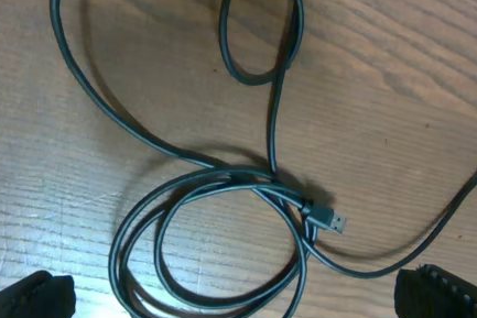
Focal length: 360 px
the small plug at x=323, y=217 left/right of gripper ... Right
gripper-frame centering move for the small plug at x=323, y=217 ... Right 6 cm, down 7 cm
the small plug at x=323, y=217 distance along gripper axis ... 13 cm
